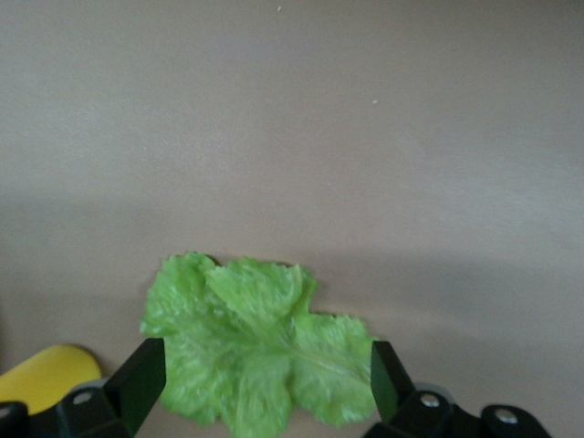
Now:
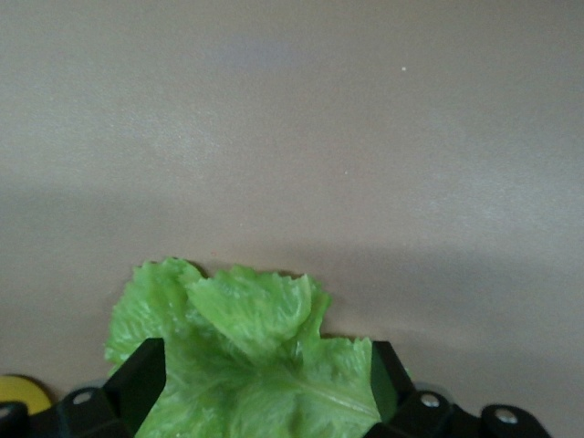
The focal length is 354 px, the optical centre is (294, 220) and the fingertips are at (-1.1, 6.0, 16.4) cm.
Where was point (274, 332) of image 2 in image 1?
[272, 308]
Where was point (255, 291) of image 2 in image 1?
[258, 276]
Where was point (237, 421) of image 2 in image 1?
[245, 379]
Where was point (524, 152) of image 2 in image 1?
[472, 167]
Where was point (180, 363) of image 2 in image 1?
[199, 334]
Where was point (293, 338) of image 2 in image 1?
[288, 314]
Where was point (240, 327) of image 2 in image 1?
[247, 304]
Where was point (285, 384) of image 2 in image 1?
[281, 350]
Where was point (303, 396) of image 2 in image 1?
[296, 360]
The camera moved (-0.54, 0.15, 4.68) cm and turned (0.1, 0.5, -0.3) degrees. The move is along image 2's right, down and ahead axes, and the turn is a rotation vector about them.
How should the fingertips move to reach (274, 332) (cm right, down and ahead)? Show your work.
Match in image 1: (272, 308)
Lens distortion: small
With the camera's turn undone = (272, 308) rotated by (-0.1, -0.5, 0.3) degrees = (268, 309)
Parallax in y = 309 - 332 = -23 px
Pixels from centre = 309 - 220 = 89 px
Depth = (focal length × move down - pixels from centre × move ahead) / parallax = (354 × 0.15 - 89 × 4.68) / (-23) = (53.1 - 416.52) / (-23) = -363.42 / (-23) = 15.8 cm
Right of the camera = (x - centre x) × depth / focal length = (274 - 294) × 15.8 / 354 = -0.9 cm
Down from the camera = (y - centre y) × depth / focal length = (332 - 220) × 15.8 / 354 = 5.0 cm
From the fingertips = (right, down, depth) - fingertips = (-0.9, 5.0, 15.8) - (-1.1, 6.0, 16.4) = (0.2, -1.0, -0.6) cm
Would the fingertips close on that exact spot? maybe
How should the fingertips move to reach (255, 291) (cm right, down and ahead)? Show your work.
Match in image 1: (258, 276)
Lens distortion: small, but the shift is too small to rely on once the turn is undone
Depth by eye ≈ 15.2 cm
Right of the camera = (x - centre x) × depth / focal length = (255 - 294) × 15.2 / 354 = -1.7 cm
Down from the camera = (y - centre y) × depth / focal length = (291 - 220) × 15.2 / 354 = 3.0 cm
From the fingertips = (right, down, depth) - fingertips = (-1.7, 3.0, 15.2) - (-1.1, 6.0, 16.4) = (-0.6, -3.0, -1.2) cm
Would the fingertips close on that exact spot? no
